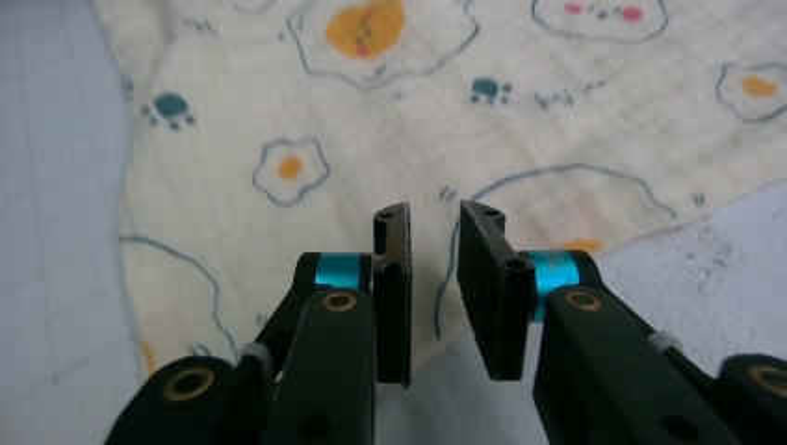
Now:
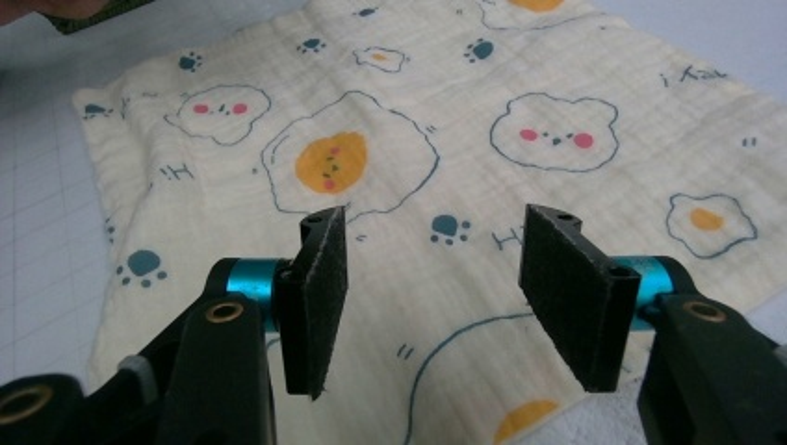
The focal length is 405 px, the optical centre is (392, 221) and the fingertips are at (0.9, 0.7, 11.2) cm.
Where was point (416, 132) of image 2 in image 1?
[455, 3]
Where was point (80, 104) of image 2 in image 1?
out of view
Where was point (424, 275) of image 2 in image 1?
[464, 131]
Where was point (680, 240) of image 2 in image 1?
[729, 105]
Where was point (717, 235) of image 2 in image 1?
[769, 100]
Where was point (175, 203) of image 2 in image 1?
[200, 53]
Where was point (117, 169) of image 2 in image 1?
[133, 27]
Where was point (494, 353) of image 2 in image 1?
[538, 200]
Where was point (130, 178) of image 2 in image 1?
[147, 37]
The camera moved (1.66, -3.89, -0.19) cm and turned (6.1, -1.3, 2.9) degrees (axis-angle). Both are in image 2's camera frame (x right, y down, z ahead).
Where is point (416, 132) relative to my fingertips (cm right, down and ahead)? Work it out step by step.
Match in image 1: (455, 3)
Lens distortion: small
Corrected for the turn = (455, 3) rotated by (-6.1, 1.3, -2.9) degrees = (452, 52)
Shift in y = 52 − 132 = -80 px
Pixels from centre = 52 − 221 = -169 px
Depth = (focal length × move down − pixels from centre × move ahead) / shift = (405 × (-3.89) − (-169) × (-0.19)) / (-80) = (-1575.45 − 32.11) / (-80) = -1607.56 / (-80) = 20.1 cm
Right of the camera = (x − centre x) × depth / focal length = (416 − 392) × 20.1 / 405 = 1.2 cm
Down from the camera = (y − centre y) × depth / focal length = (132 − 221) × 20.1 / 405 = -4.4 cm
Offset = (right, down, depth) − fingertips = (1.2, -4.4, 20.1) − (0.9, 0.7, 11.2) = (0.3, -5.1, 8.9) cm
Would closing now pinch that exact spot? no
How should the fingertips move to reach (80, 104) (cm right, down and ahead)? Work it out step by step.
Match in image 1: out of view, so can't triangulate
Depth by eye ≈ 25.2 cm
Right of the camera ≈ -19.7 cm
Down from the camera ≈ -7.4 cm
Offset = (right, down, depth) − fingertips = (-19.7, -7.4, 25.2) − (0.9, 0.7, 11.2) = (-20.6, -8.1, 14.0) cm
Would closing now pinch that exact spot? no
